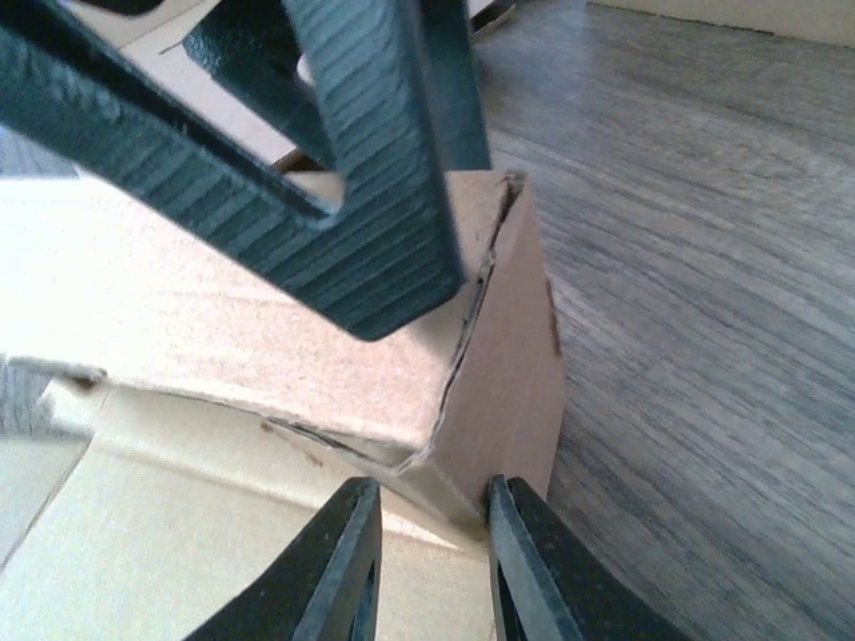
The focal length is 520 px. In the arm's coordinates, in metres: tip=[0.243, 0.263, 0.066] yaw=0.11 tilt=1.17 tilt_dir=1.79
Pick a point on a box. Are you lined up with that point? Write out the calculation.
Box: at (449, 403)
Spot straight below the gripper: (433, 508)
Error right in the image ≈ 0.011 m
Error up in the image ≈ 0.002 m
Image right, in the arm's axes = (cos(yaw), sin(yaw)) = (cos(0.11), sin(0.11)) = (0.994, 0.110)
Image up, in the arm's axes = (-sin(yaw), cos(yaw)) = (-0.110, 0.994)
Move = error right × image right + error up × image up = 0.011 × (0.994, 0.110) + 0.002 × (-0.110, 0.994) = (0.011, 0.003) m
New position = tip + move = (0.243, 0.263) + (0.011, 0.003) = (0.254, 0.266) m
Distance to move = √(0.011² + 0.003²) = 0.011 m
Lined up (within 0.02 m)? 0.011 < 0.02, so yes
